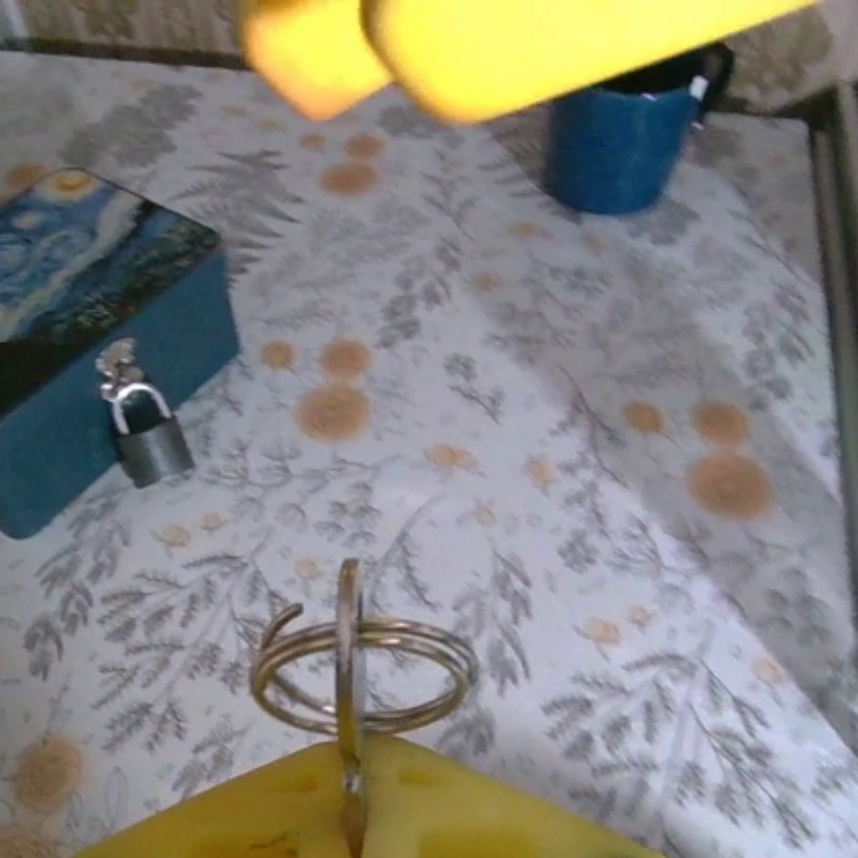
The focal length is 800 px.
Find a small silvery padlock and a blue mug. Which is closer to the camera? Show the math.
Small silvery padlock: at (149, 437), depth: about 38.9 cm
Blue mug: at (616, 133), depth: about 46.2 cm
Compare the depths: 38.9 < 46.2
Answer: small silvery padlock
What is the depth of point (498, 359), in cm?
44.4
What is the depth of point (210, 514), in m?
0.39
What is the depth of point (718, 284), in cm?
47.2
